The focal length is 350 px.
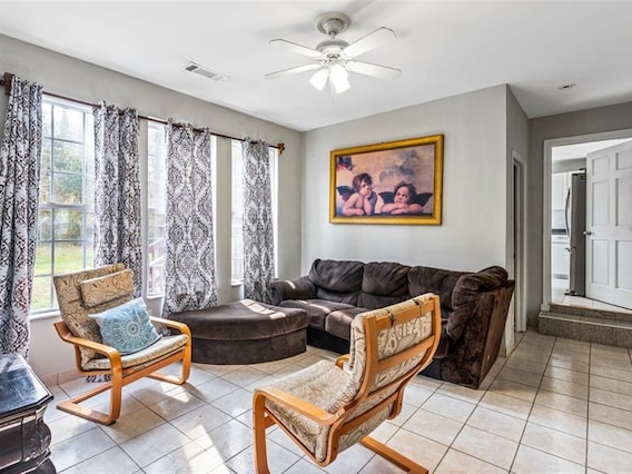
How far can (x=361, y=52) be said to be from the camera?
228cm

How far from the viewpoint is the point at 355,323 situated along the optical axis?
4.52 ft

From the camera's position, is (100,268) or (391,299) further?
(391,299)

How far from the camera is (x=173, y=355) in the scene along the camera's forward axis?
267 cm

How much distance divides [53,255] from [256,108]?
2595 millimetres

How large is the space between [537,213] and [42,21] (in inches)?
212

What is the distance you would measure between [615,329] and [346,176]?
356 cm

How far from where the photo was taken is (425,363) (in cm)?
173

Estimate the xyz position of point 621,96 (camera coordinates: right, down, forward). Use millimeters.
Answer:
(3308, -1524, 3772)

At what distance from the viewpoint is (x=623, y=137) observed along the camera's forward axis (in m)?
4.01

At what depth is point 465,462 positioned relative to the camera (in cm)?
194

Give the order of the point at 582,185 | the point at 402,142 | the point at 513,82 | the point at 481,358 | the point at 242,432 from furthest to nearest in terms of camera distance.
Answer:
the point at 582,185
the point at 402,142
the point at 513,82
the point at 481,358
the point at 242,432

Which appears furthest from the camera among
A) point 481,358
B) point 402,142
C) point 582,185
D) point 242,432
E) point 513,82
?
point 582,185

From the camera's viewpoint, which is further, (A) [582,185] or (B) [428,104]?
(A) [582,185]

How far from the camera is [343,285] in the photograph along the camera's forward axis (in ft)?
13.9

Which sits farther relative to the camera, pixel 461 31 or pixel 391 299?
pixel 391 299

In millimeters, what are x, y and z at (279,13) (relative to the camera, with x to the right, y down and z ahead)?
(-239, -1473, 2279)

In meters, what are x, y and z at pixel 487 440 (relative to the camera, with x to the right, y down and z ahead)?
(1.07, 1.26, 2.15)

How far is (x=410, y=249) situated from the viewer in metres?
4.08

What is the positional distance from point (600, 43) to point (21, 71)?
14.6 ft

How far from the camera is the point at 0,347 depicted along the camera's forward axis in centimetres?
245

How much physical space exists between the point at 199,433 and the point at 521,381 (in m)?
2.65

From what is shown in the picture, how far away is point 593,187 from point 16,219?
6.42m
